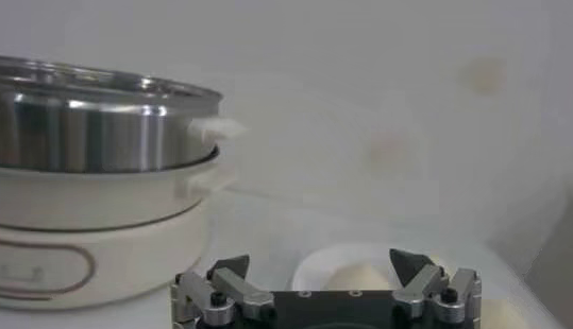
Report the depth value at the point at (507, 139). 63.7 cm.
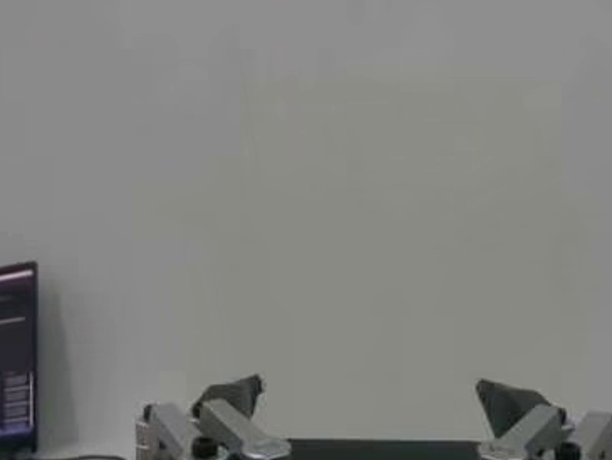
Report the depth value at the point at (259, 36). 77.2 cm.
